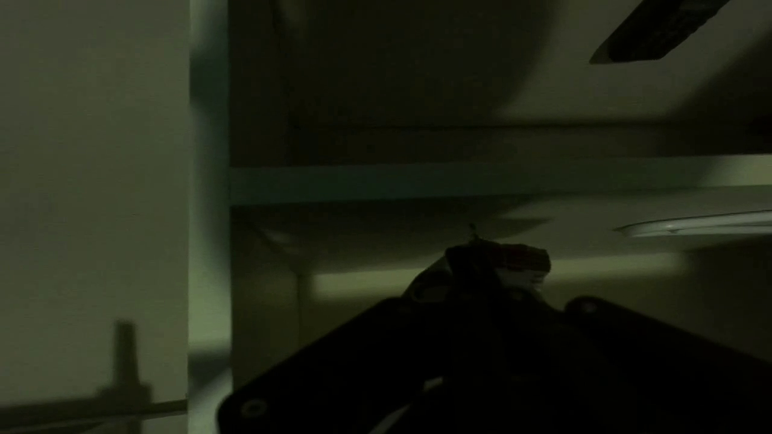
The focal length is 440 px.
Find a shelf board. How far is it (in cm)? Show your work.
Pixel: (482, 179)
Endpoints: (500, 162), (501, 194)
Span in the image = sqrt((501 - 500)^2 + (194 - 162)^2) = 32 px
True span ≈ 1.1 cm
Distance = focal length * true span / span in the image = 440 * 1.1 / 32 = 15.1 cm
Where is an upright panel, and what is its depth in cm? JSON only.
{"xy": [208, 253], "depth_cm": 14.3}
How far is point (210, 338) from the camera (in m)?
0.139
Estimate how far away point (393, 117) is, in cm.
54.2
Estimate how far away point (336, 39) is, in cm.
37.1
